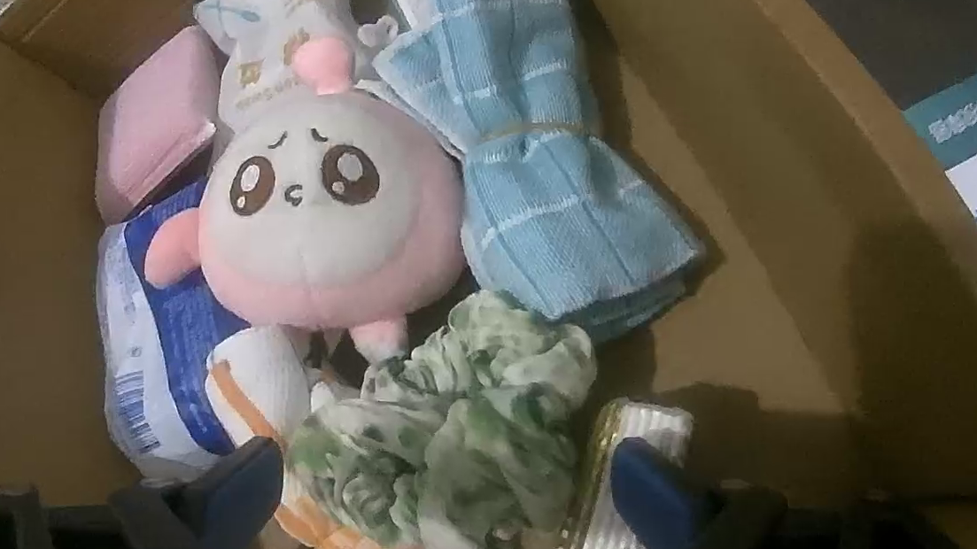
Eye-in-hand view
Q: Estimate the green-patterned cloth seen at (452, 451)'s real width, not how big it looks in the image.
A: 8.4 cm
Q: distance camera the orange-striped towel seen at (259, 387)
A: 21.4 cm
Q: What's the 3D distance the pink plush toy seen at (324, 219) to the orange-striped towel seen at (259, 387)?
A: 6.0 cm
